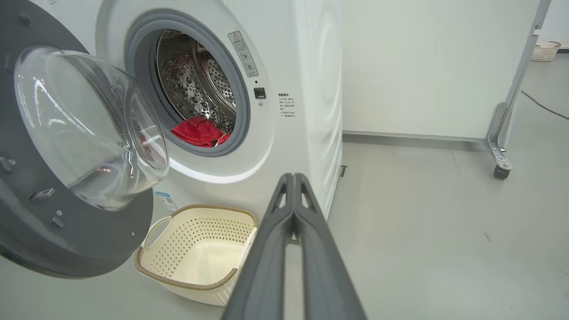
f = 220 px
- Find which of pixel (316, 176) and pixel (201, 114) lies farther from the camera.
- Pixel (201, 114)
- Say which is nearer to the lens: pixel (514, 58) or pixel (193, 291).
- Pixel (193, 291)
- If I'm looking through this camera, how far away is pixel (104, 117)? Use centimetres. No need to be exact.
- 32cm
- Please determine how far apart pixel (201, 114) and pixel (193, 291) are. Use centimetres. No need to be exact.
- 47cm
- Pixel (329, 210) — depth? Use centimetres. No need to be exact.
- 73cm
- Checking: how far is pixel (524, 164) from my camera right now? Use centimetres. No need to be exact.
- 80cm
